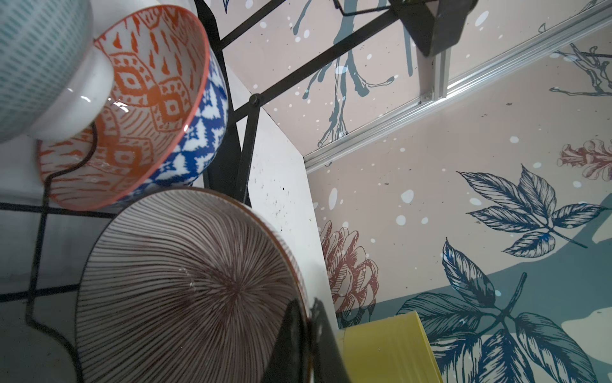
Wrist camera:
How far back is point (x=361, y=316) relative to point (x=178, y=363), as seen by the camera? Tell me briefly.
About 0.378 metres further away.
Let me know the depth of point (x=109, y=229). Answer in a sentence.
I'd estimate 0.101 metres.
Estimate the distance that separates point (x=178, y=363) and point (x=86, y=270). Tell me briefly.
Close to 0.065 metres.
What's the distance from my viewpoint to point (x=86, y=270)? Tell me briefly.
Around 0.101 metres.
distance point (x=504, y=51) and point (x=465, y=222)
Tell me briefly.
approx 0.435 metres
